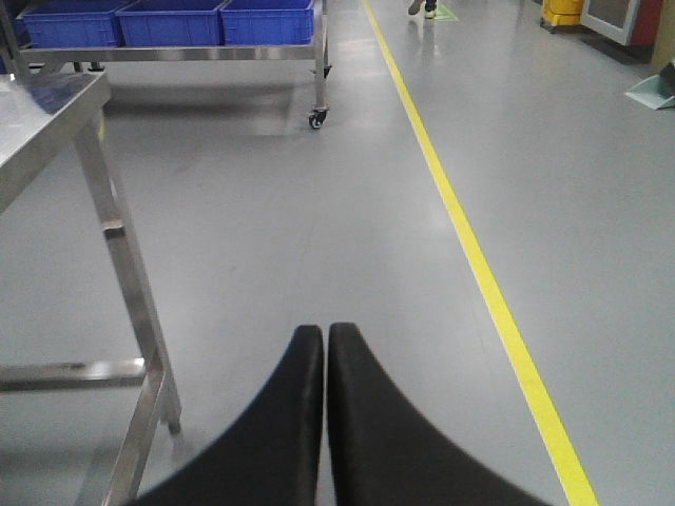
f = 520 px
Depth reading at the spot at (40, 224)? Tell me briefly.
1.91 m, roughly.
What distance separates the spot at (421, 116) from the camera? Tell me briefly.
Close to 2.74 m.
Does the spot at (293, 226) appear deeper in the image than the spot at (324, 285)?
yes
